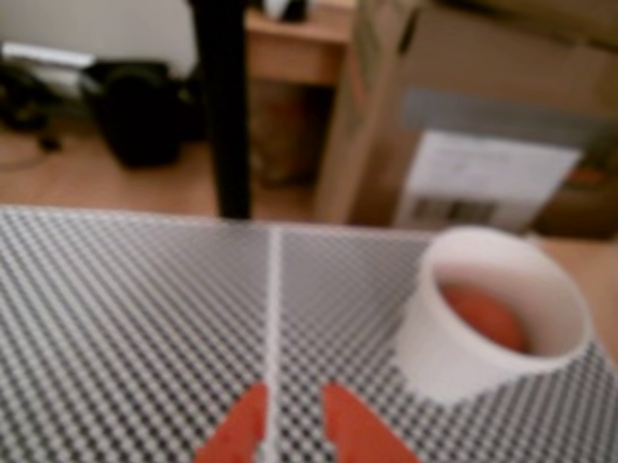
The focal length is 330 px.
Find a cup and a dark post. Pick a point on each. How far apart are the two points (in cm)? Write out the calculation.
Cup: at (444, 353), depth ≈ 19.7 cm
Dark post: at (220, 107), depth ≈ 25.2 cm
Offset across the image ≈ 22.0 cm
Depth offset = 25.2 − 19.7 = 5.5 cm
Straight-line distance = √(offset across the image² + depth offset²) = √(22.0² + 5.5²) = 22.7 cm
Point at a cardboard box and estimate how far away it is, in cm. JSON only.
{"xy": [483, 116], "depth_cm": 41.1}
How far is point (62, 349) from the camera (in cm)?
23.1
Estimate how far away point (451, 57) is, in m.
0.361
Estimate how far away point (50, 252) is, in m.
0.281
